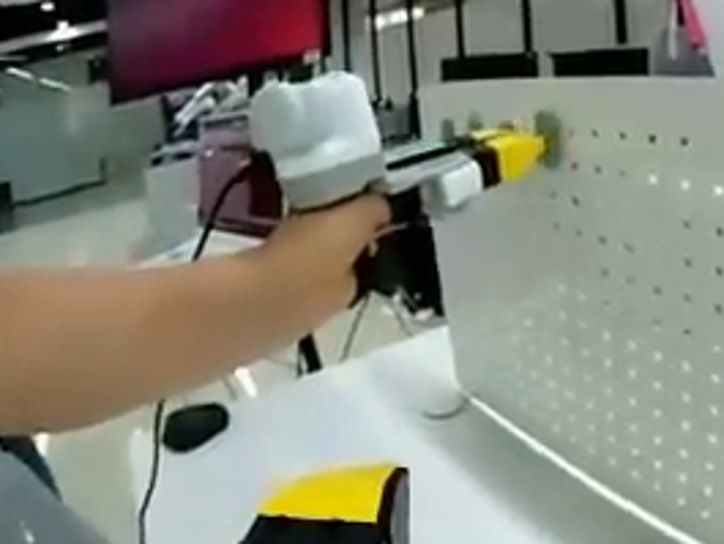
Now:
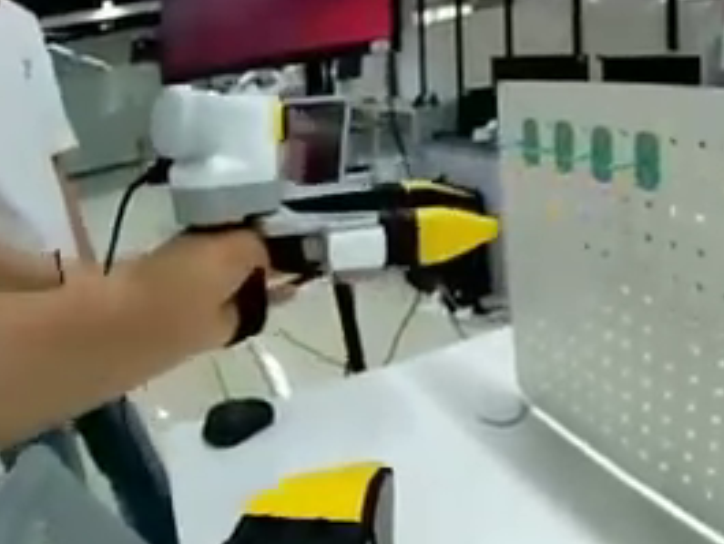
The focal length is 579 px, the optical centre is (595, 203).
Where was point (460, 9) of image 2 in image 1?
[411, 13]
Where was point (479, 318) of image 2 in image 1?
[435, 318]
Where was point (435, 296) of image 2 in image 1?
[396, 299]
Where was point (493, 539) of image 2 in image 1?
[432, 527]
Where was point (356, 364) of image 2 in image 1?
[312, 365]
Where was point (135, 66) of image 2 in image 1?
[91, 87]
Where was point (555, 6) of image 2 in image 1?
[505, 5]
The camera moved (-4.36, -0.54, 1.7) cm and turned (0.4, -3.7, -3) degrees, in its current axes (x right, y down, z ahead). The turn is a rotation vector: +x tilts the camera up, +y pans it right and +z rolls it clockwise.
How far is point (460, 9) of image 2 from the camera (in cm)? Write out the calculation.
Match in image 1: (411, 13)
Lens distortion: too large to triangulate
Estimated depth ≈ 561.1 cm
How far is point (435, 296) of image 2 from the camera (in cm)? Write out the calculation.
Match in image 1: (396, 299)
Lens distortion: too large to triangulate
Estimated depth ≈ 291.6 cm
